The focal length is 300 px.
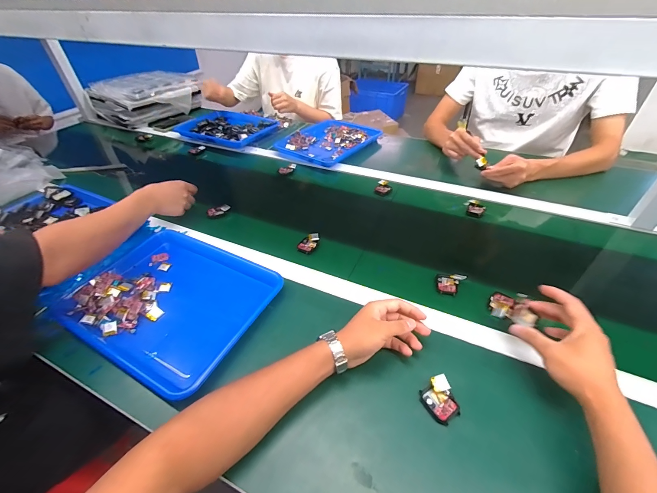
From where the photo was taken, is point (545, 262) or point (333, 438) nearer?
point (333, 438)

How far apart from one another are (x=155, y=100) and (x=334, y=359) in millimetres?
1205

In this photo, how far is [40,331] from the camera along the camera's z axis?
0.483 metres

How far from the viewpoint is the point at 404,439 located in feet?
1.213

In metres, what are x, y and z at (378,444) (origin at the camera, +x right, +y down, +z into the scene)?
(0.061, 0.242, 0.368)

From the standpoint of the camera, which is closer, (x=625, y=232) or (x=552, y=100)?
(x=625, y=232)

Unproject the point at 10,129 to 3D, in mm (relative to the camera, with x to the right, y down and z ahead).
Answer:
(-1371, -503, 1292)

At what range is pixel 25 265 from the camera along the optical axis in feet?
1.352

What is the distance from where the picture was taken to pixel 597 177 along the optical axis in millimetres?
834

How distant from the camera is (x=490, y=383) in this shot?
0.414 m

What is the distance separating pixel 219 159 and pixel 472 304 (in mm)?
914

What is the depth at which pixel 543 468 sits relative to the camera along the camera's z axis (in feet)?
1.120

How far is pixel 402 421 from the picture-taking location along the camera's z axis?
1.266 ft

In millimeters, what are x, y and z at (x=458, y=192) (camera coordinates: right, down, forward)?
(364, -152, 839)

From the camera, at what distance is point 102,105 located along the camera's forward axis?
1.116 meters

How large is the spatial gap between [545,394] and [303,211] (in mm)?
949

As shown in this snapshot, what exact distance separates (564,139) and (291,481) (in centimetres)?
111.4

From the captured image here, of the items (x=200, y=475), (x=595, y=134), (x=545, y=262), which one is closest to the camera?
(x=200, y=475)

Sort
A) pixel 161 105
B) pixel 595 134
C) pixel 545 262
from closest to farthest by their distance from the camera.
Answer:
pixel 595 134 → pixel 545 262 → pixel 161 105

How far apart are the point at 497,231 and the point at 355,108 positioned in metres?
1.913

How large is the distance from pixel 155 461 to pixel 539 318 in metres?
0.504

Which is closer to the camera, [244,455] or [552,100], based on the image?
[244,455]

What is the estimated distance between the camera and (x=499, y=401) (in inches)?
15.59
